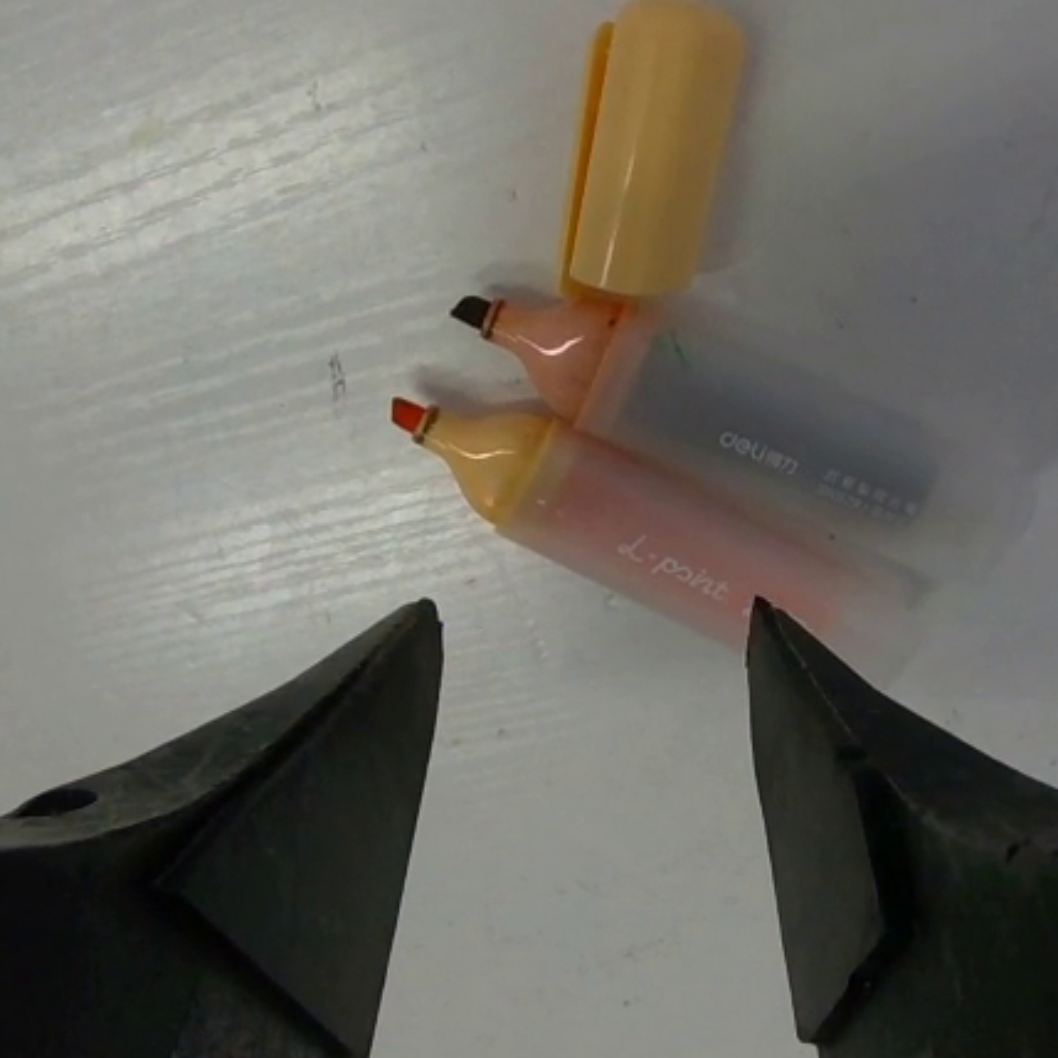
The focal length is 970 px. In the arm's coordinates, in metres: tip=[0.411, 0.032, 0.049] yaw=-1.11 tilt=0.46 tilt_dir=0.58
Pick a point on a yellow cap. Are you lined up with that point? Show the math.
Yellow cap: at (662, 82)
Spot straight below the gripper: (603, 558)
Gap right in the picture ~ 0.010 m
Gap up in the picture ~ 0.077 m
Picture right, in the arm's axes = (cos(yaw), sin(yaw)) = (cos(-1.11), sin(-1.11)) = (0.445, -0.896)
Picture up, in the arm's axes = (-sin(yaw), cos(yaw)) = (0.896, 0.445)
Move = gap right * picture right + gap up * picture up = 0.010 * (0.445, -0.896) + 0.077 * (0.896, 0.445) = (0.073, 0.025) m
Target = tip + move = (0.411, 0.032) + (0.073, 0.025) = (0.484, 0.057) m
Distance to move = sqrt(0.073**2 + 0.025**2) = 0.077 m
Lined up (within 0.02 m)? 0.077 >= 0.02, so no
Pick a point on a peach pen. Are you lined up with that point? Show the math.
Peach pen: at (563, 494)
Spot straight below the gripper: (603, 558)
Gap right in the picture ~ -0.006 m
Gap up in the picture ~ 0.012 m
Picture right, in the arm's axes = (cos(yaw), sin(yaw)) = (cos(-1.11), sin(-1.11)) = (0.445, -0.896)
Picture up, in the arm's axes = (-sin(yaw), cos(yaw)) = (0.896, 0.445)
Move = gap right * picture right + gap up * picture up = -0.006 * (0.445, -0.896) + 0.012 * (0.896, 0.445) = (0.008, 0.011) m
Target = tip + move = (0.411, 0.032) + (0.008, 0.011) = (0.419, 0.043) m
Distance to move = sqrt(0.008**2 + 0.011**2) = 0.014 m
Lined up (within 0.02 m)? 0.014 < 0.02, so yes
